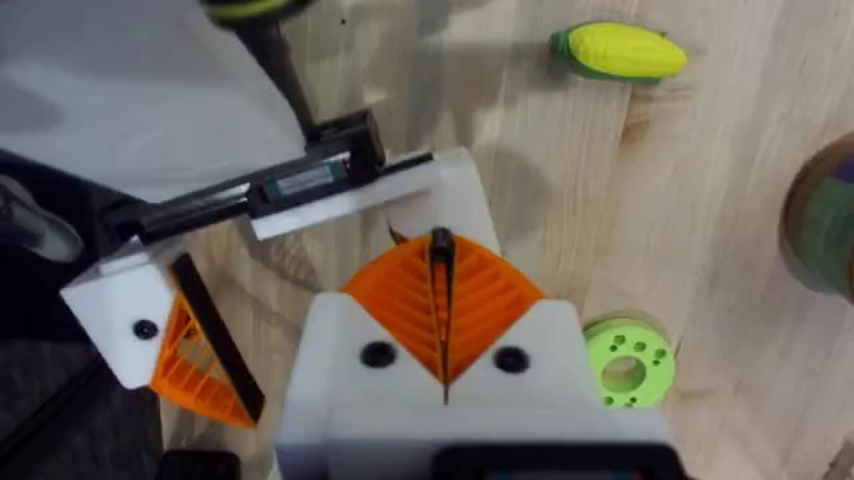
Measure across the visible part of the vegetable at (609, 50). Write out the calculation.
Physical size ≈ 8.9 cm
Opposite edges: (550, 44), (687, 58)
Apparent size = √((687 - 550)² + (58 - 44)²) = 138 px
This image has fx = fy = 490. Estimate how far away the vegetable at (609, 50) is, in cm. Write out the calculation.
Distance = focal length · physical size / apparent size = 490 · 8.9 / 138 = 31.6 cm
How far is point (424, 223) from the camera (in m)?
0.194
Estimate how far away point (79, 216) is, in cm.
123.4
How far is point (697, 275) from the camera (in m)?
0.401
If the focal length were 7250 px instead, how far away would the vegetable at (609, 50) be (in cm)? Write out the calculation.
Distance = focal length · physical size / apparent size = 7250 · 8.9 / 138 = 467.6 cm
